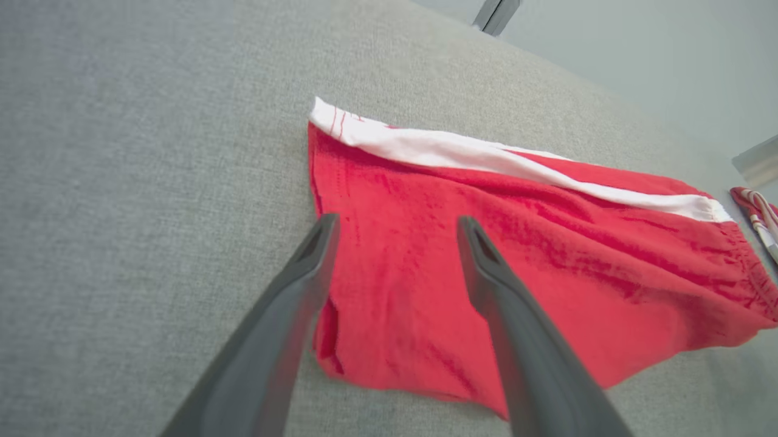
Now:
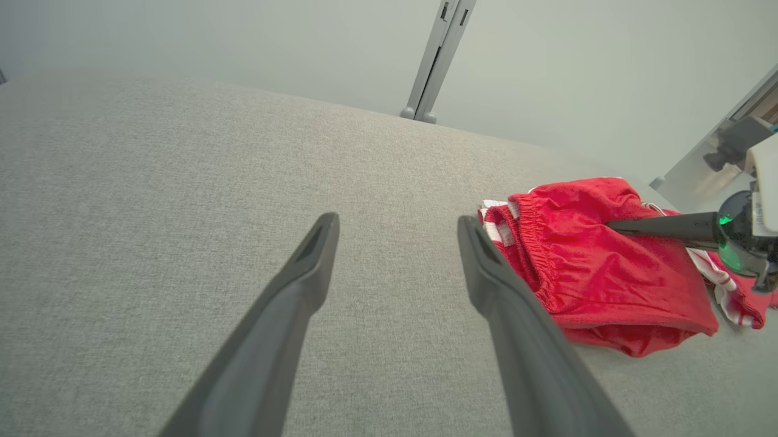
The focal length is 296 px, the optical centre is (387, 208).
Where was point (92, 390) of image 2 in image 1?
[101, 346]
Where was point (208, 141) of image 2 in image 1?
[256, 17]
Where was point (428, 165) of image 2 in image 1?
[525, 98]
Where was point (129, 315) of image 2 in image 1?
[152, 246]
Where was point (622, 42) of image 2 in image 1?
out of view
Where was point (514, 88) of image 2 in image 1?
[606, 23]
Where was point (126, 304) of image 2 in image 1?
[148, 229]
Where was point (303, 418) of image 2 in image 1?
[379, 408]
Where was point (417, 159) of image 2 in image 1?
[511, 88]
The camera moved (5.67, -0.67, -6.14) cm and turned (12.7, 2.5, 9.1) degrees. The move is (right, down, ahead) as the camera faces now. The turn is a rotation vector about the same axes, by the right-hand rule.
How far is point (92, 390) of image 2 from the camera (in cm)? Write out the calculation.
Same point in image 1: (101, 346)
Lens distortion: too large to triangulate
Depth by eye ≈ 14.7 cm
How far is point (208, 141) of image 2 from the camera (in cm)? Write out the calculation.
Same point in image 1: (256, 17)
Lens distortion: small
Without the rotation = (256, 17) rotated by (-12.7, -2.5, -9.1) degrees = (233, 118)
Parallax in x = 233 − 208 = 25 px
Pixels from centre = 233 − 387 = -154 px
Depth = (focal length × move right − pixels from centre × move ahead) / parallax = (296 × 5.67 − (-154) × (-6.14)) / 25 = (1678.32 − 945.56) / 25 = 732.76 / 25 = 29.3 cm
